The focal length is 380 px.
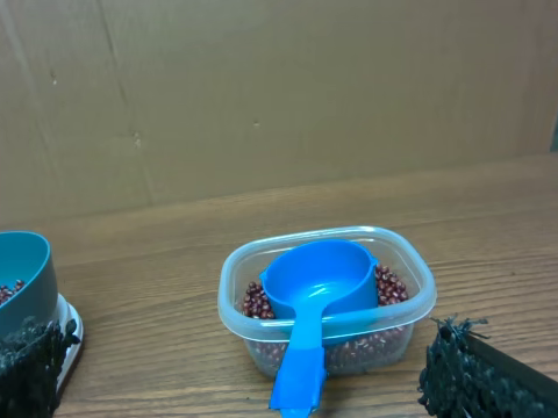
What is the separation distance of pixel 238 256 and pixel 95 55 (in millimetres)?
403

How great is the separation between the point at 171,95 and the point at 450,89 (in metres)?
0.425

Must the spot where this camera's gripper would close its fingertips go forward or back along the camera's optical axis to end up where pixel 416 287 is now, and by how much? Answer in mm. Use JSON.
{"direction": "forward", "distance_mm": 198}

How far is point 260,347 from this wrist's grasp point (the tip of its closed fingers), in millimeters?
191

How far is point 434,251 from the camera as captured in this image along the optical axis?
43.3 cm

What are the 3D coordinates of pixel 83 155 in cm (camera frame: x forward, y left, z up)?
(58.6, 31.7, 8.8)

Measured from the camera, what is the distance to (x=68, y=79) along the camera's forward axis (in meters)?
0.536

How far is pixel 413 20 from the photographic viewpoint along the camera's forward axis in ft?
1.790

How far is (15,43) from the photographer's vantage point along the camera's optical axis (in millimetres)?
509

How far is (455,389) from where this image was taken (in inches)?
3.46

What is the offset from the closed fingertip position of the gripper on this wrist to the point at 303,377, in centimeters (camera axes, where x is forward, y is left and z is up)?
(10.9, -2.1, -5.6)

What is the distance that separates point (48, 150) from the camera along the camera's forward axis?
0.577 metres

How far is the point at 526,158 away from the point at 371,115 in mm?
261

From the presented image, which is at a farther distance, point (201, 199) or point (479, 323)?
point (201, 199)

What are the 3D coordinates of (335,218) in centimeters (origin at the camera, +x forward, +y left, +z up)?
(52.3, -7.6, -1.3)

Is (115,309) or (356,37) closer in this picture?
(115,309)

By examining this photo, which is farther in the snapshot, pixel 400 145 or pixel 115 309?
pixel 400 145

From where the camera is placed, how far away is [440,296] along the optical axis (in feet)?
1.205

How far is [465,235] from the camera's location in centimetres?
45.5

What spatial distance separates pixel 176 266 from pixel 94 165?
265 mm

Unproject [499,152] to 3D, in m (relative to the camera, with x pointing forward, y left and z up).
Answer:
(0.643, -0.359, 0.093)

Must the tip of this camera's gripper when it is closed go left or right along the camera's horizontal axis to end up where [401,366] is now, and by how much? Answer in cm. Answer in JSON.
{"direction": "right", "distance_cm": 10.3}

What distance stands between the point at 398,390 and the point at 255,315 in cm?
12.1

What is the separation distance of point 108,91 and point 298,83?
0.939 ft

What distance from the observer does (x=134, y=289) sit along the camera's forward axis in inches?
16.64

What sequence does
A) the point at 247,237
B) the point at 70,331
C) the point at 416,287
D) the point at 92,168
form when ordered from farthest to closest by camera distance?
the point at 92,168 > the point at 247,237 > the point at 70,331 > the point at 416,287

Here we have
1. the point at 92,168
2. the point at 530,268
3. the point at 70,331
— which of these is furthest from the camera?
the point at 92,168
